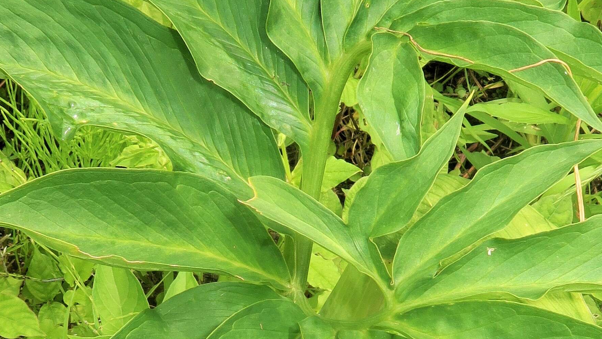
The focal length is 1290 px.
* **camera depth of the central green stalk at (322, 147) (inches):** 17
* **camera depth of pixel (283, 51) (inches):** 16
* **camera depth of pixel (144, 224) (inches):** 15
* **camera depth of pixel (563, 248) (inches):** 16
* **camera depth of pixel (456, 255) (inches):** 16
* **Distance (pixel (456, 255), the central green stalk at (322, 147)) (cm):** 6
